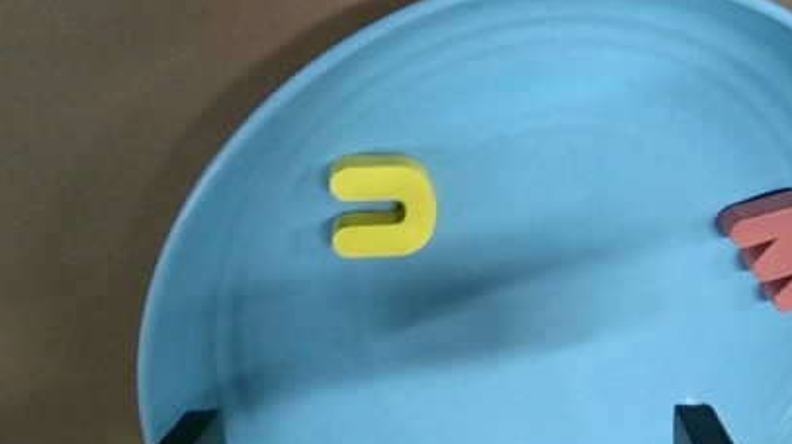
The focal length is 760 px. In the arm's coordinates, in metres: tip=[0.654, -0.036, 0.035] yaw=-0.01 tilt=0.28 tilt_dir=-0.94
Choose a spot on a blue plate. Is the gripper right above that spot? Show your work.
Blue plate: at (448, 413)
Spot straight below the gripper: (436, 325)
Offset right in the image ~ 0.002 m
Offset up in the image ~ -0.028 m
Image right, in the arm's axes = (cos(yaw), sin(yaw)) = (cos(-0.01), sin(-0.01)) = (1.000, -0.010)
Image up, in the arm's axes = (-sin(yaw), cos(yaw)) = (0.010, 1.000)
Move = offset right * image right + offset up * image up = 0.002 * (1.000, -0.010) + (-0.028) * (0.010, 1.000) = (0.002, -0.028) m
Goal = tip + move = (0.654, -0.036) + (0.002, -0.028) = (0.656, -0.064) m
Length of the move = sqrt(0.002**2 + (-0.028)**2) = 0.028 m
Lined up (within 0.02 m)? 0.028 >= 0.02, so no
